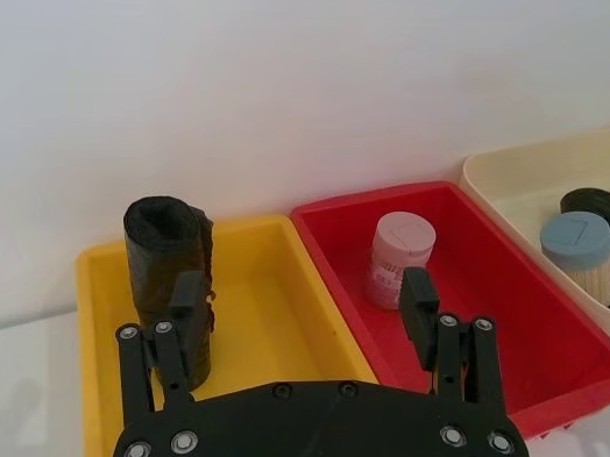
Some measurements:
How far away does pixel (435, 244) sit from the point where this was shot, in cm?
Approximately 52.0 centimeters
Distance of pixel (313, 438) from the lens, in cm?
Approximately 11.1 centimeters
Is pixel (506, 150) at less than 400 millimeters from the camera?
No
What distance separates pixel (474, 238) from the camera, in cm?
Approximately 46.5 centimeters
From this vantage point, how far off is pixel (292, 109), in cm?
Approximately 37.1 centimeters
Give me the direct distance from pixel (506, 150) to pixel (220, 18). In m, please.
Approximately 0.378 meters
